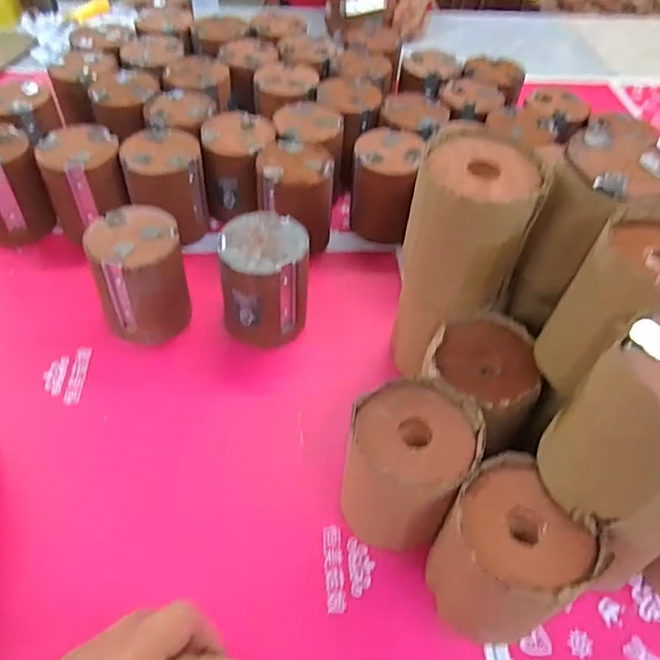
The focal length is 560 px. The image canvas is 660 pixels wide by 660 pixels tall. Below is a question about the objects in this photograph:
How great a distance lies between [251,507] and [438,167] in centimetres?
29.4

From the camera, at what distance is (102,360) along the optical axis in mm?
517

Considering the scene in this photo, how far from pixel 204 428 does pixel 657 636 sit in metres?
0.37

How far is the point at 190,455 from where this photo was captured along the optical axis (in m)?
0.48

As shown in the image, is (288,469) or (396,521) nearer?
(396,521)

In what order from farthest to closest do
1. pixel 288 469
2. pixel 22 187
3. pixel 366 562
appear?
pixel 22 187 → pixel 288 469 → pixel 366 562

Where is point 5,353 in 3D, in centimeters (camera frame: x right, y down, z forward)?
(-29.5, 2.1, 51.3)

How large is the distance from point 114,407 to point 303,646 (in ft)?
0.83

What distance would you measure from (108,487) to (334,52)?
58.3cm

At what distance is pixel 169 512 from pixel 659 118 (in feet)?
2.86

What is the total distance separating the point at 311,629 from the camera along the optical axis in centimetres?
38.4

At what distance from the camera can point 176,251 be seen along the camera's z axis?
0.49 metres

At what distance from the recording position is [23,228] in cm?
59.3

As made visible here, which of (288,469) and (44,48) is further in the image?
(44,48)

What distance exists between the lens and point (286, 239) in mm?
491

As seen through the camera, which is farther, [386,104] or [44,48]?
[44,48]

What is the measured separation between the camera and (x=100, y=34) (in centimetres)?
71.7

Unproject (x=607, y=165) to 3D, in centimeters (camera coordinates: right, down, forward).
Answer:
(18.4, -10.9, 37.4)

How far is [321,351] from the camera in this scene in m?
0.54

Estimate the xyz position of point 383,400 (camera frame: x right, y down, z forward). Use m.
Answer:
(0.037, 0.048, 0.386)

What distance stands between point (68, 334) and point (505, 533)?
0.42 metres

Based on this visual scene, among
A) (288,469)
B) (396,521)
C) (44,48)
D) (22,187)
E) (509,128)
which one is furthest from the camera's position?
(44,48)

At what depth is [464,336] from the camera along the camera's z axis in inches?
16.96
